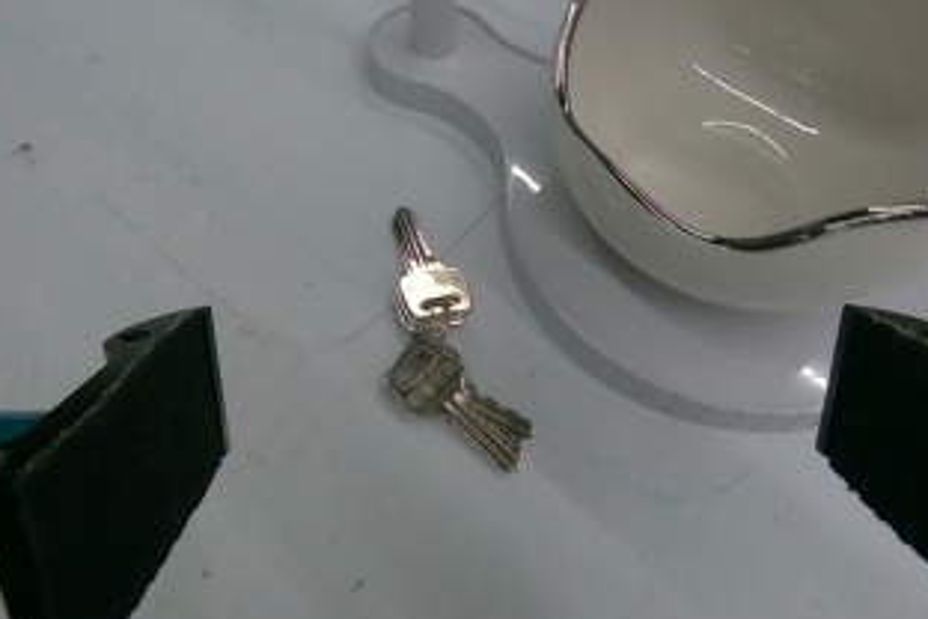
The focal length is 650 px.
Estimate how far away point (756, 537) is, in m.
0.20
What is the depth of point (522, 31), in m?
0.31
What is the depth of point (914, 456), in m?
0.08
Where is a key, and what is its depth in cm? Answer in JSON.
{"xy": [426, 382], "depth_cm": 21.3}
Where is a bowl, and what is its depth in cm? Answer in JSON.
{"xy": [807, 90], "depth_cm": 23.1}
